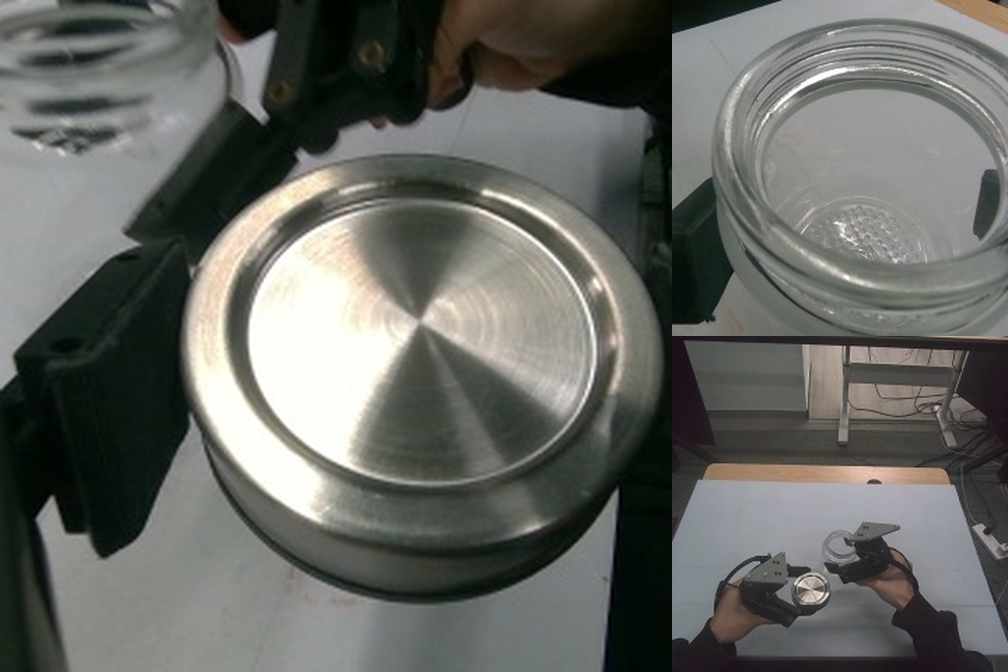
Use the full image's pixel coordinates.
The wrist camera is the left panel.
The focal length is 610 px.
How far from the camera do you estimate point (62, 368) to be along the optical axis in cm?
7.0

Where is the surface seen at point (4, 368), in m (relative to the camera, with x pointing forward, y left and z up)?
(0.266, 0.140, -0.014)

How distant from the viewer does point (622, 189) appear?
1.085ft

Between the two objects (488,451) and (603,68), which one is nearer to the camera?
(488,451)

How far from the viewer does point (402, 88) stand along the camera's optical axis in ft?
0.442

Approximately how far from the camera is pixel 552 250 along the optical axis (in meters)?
0.090

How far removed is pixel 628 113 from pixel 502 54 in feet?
0.742

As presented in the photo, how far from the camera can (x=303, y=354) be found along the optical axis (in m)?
0.084

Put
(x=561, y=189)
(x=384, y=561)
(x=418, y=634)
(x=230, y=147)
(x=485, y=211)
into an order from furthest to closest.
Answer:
(x=561, y=189)
(x=418, y=634)
(x=230, y=147)
(x=485, y=211)
(x=384, y=561)

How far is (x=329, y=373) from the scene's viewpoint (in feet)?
0.269

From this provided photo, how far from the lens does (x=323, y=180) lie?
0.099 meters

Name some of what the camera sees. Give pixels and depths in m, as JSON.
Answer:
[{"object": "steel lid", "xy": [421, 371], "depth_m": 0.081}]

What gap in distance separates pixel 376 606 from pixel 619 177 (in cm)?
26.8

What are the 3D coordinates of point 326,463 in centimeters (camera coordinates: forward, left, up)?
(7.5, 0.1, -1.6)

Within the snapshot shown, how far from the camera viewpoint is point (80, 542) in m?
0.224

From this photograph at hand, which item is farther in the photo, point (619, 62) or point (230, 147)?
point (619, 62)

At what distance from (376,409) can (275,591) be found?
0.515ft

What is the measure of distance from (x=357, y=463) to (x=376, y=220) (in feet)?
0.130
